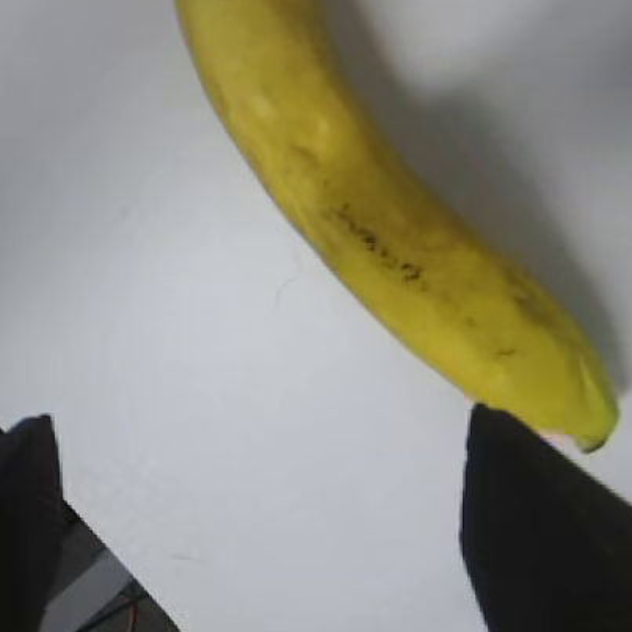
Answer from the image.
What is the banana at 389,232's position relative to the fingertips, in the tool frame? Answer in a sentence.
Head 3.3cm to the right, 1.2cm up and 7.8cm forward.

